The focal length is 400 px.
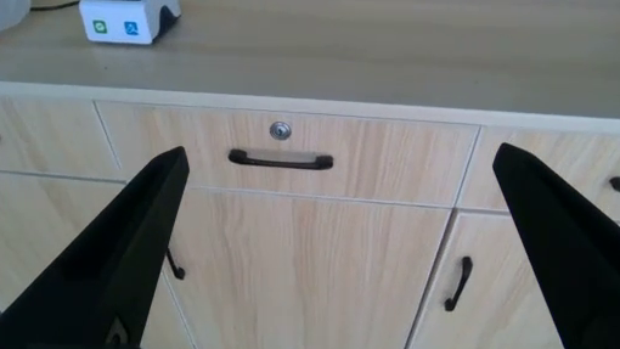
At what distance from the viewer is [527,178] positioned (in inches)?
4.19

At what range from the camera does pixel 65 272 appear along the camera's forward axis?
74 mm

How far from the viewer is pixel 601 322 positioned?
0.076m

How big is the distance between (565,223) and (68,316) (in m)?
0.102

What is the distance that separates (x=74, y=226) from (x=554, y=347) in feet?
2.346

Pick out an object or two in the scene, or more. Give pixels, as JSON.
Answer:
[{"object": "barcode scanner", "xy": [127, 10]}]

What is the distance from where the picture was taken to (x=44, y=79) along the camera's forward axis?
44.0cm

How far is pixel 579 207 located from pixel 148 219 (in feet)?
0.331

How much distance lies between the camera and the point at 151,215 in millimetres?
94

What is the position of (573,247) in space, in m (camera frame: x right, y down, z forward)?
(0.058, 0.016, 0.086)

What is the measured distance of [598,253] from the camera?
0.262 ft

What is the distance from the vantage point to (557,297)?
0.091 metres

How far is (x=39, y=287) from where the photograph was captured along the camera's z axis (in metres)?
0.071

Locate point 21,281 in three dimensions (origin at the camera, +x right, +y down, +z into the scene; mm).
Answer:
(-447, 166, 612)
